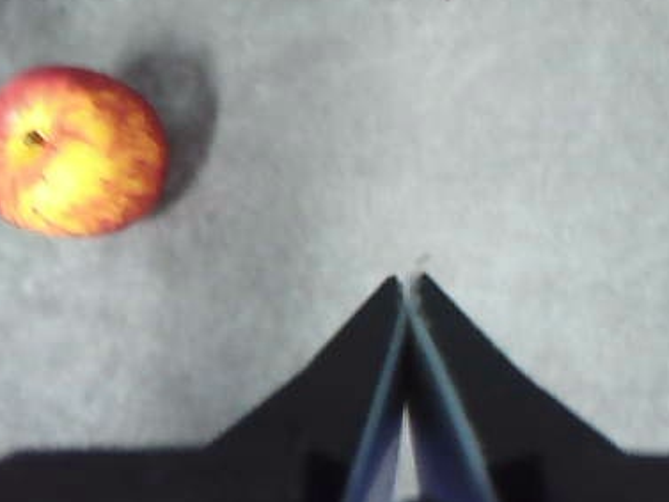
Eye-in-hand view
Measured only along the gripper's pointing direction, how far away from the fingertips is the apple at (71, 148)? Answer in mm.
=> about 181 millimeters
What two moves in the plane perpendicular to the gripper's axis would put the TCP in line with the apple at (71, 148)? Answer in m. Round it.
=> 0.13 meters to the left; 0.05 meters down
